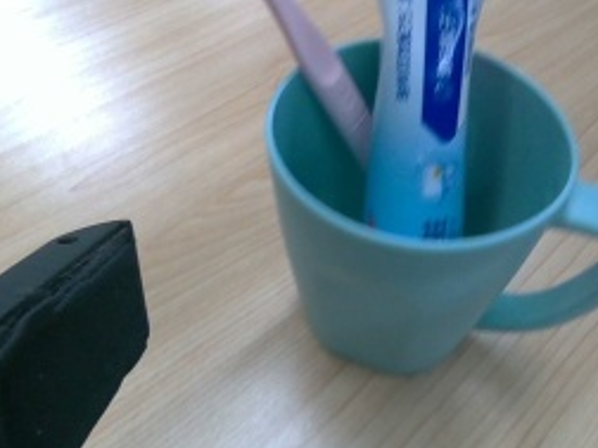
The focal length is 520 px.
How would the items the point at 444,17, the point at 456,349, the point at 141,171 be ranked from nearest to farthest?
1. the point at 444,17
2. the point at 456,349
3. the point at 141,171

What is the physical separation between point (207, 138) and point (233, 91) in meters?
0.041

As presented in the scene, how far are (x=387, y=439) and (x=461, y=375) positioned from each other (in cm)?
4.0

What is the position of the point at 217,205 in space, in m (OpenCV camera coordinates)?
(-0.039, -0.009, 0.259)

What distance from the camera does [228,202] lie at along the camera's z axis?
259mm

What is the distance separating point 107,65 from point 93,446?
0.744 feet

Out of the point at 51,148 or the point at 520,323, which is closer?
the point at 520,323

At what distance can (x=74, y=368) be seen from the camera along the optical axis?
7.5 centimetres

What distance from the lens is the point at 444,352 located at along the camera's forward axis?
18.6cm

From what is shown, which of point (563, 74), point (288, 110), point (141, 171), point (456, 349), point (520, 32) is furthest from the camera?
point (520, 32)

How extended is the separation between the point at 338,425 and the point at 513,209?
0.336 feet

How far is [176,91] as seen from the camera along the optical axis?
0.312 meters

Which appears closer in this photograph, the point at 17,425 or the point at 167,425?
the point at 17,425

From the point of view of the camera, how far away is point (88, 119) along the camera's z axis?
11.73 inches

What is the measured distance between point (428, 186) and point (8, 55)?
296mm

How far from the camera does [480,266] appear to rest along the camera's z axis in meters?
0.125

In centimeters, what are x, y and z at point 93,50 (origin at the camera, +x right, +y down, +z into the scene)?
(-12.4, -10.6, 33.7)

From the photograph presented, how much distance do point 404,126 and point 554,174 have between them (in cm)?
4.7

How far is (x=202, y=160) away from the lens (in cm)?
27.8

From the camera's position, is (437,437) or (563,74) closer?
(437,437)

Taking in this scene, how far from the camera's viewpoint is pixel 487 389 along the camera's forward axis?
196 millimetres

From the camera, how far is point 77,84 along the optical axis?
31.7cm

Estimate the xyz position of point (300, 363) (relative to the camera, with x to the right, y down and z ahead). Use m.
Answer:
(0.001, 0.056, 0.206)
